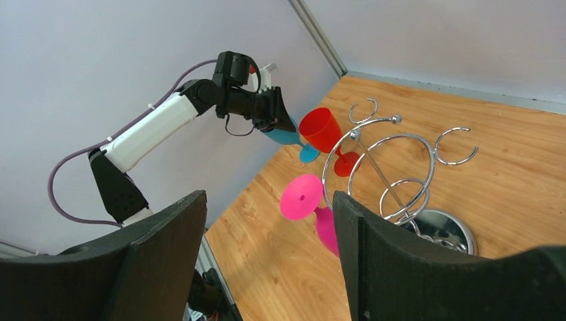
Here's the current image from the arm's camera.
estimated depth of the spot at [422, 96] (inches) = 27.9
far object the spot at [279, 83] vs the spot at [478, 124] = spot at [279, 83]
closer: the spot at [496, 177] or the spot at [81, 29] = spot at [496, 177]
estimated depth of the spot at [140, 122] (inches) = 20.7
the spot at [66, 109] range from camera (inches) = 27.3
point-to-point distance the spot at [81, 29]–the spot at [279, 83] (inches) = 21.1
